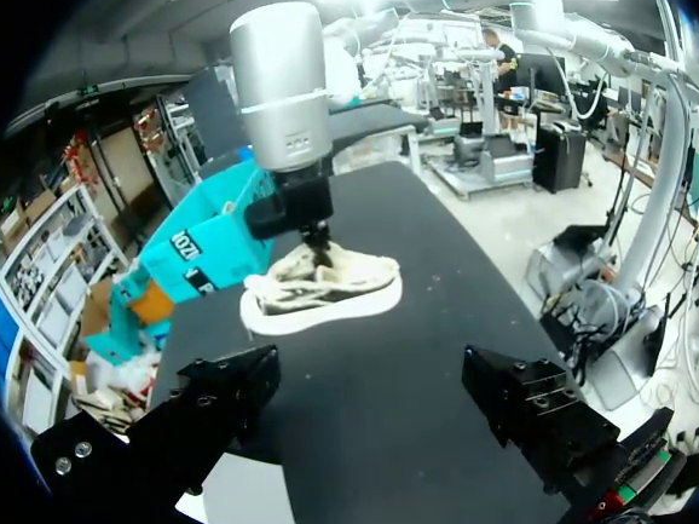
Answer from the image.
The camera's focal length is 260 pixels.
Q: Range to the spot at pixel (415, 307) in inches?
A: 14.2
Q: Please tell me the depth of the spot at pixel (244, 138) as seen from the camera. (in inches)
A: 61.0
Q: Estimate how far from the lens the spot at pixel (525, 105) is. (in inches)
A: 59.5
Q: Is the gap between the camera and the spot at pixel (324, 362) smaller than 8.2 in?
A: No
Q: I need to know: is the spot at pixel (306, 366) nearer the camera than the spot at pixel (383, 462) is?
A: No
